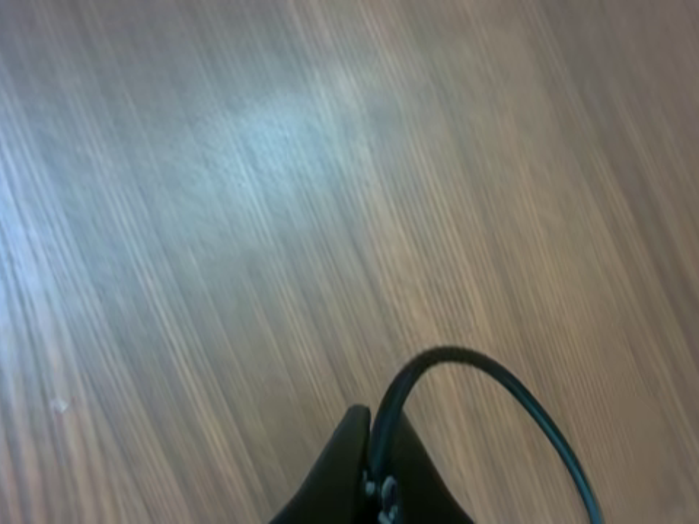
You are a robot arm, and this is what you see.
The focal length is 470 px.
For the log: distance between pixel x=243, y=210 and pixel x=58, y=152?
(1) 0.07 m
(2) 0.15 m
Answer:
1
Would you say pixel x=692, y=303 sits under 0.5 m away from the camera?
(1) Yes
(2) No
Answer:
1
Find the distance between pixel x=243, y=210 and the camera.
(1) 0.19 m
(2) 0.37 m
Answer:
1
how far away is pixel x=523, y=366 from the camera in this shot
(1) 0.09 m
(2) 0.04 m
(3) 0.20 m
Answer:
3
